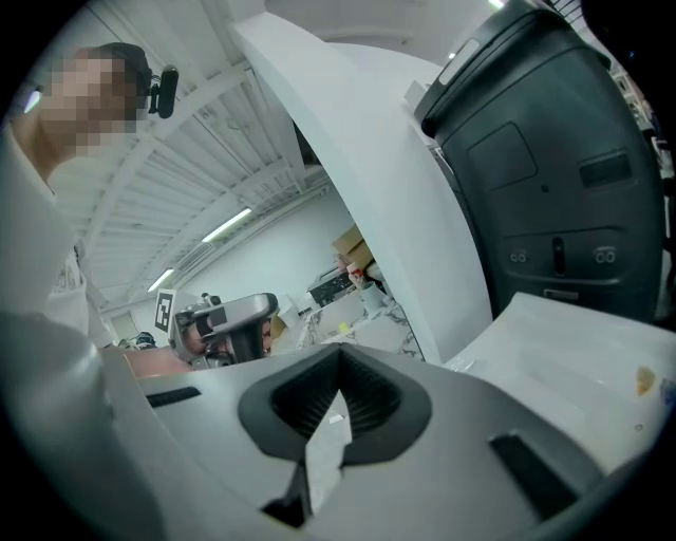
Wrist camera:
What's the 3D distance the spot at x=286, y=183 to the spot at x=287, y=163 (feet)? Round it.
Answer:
2ft
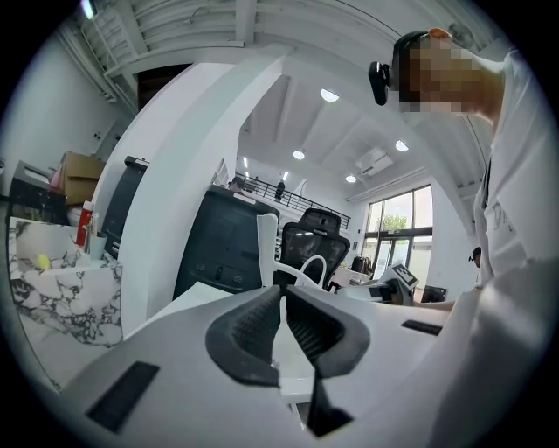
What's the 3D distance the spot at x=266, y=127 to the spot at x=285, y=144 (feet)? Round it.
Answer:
4ft
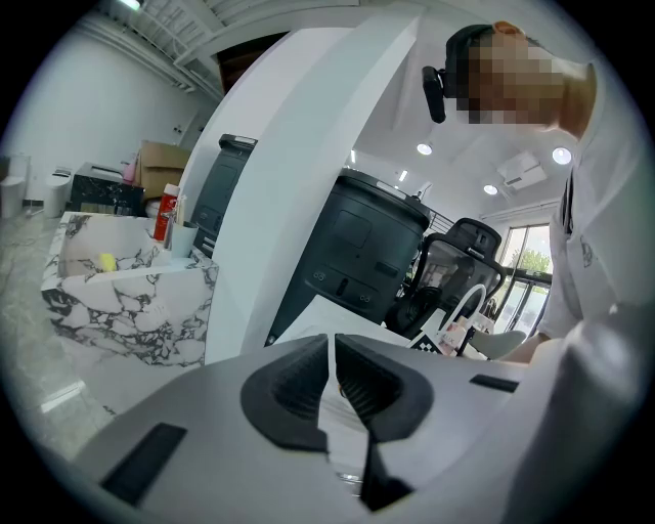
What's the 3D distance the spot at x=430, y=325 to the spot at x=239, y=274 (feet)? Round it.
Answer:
3ft
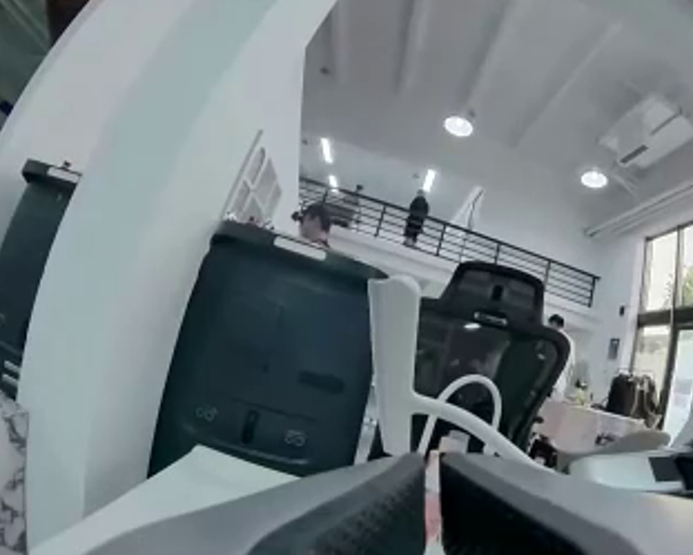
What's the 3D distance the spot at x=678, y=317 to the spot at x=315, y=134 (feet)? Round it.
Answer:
24ft
